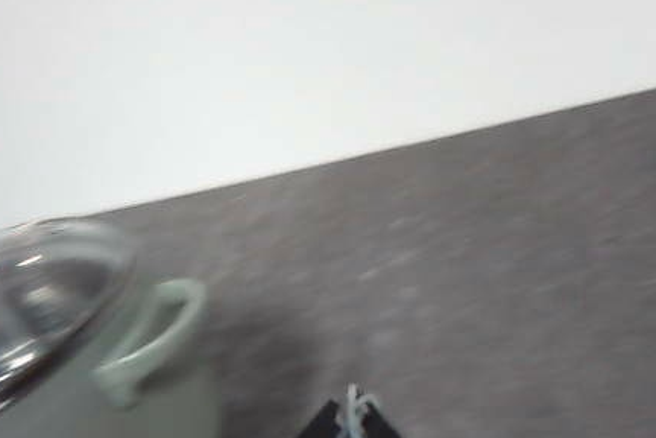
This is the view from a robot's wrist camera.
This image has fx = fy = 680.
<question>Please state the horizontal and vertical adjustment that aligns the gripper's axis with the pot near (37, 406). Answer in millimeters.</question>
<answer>134 mm to the left; 82 mm down</answer>
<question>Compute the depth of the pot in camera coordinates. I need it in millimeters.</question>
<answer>291 mm</answer>
